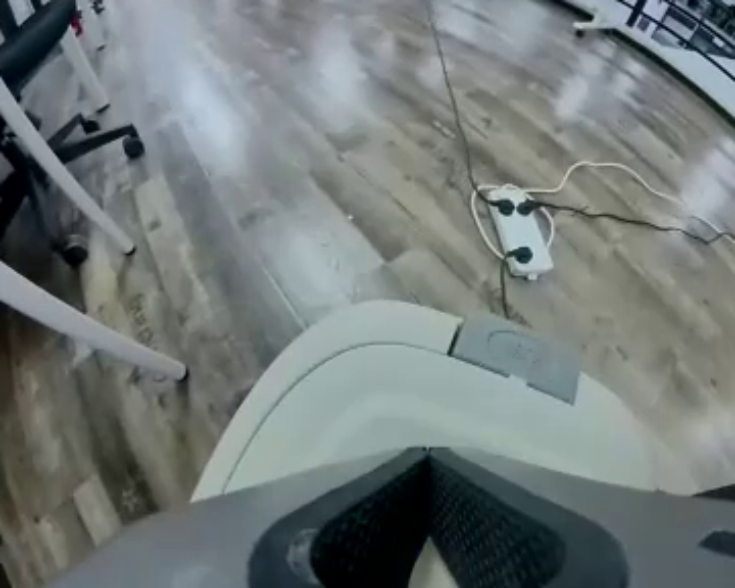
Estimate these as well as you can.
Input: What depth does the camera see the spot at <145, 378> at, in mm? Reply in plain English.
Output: The depth is 534 mm.
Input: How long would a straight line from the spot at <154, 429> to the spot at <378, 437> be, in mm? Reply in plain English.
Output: Best guess: 569 mm.
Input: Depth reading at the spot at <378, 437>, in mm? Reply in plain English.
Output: About 129 mm from the camera.
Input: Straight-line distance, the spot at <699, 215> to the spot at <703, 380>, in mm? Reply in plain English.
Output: Roughly 633 mm in a straight line.
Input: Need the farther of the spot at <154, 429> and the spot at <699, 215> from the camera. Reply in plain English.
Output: I think the spot at <699, 215>.
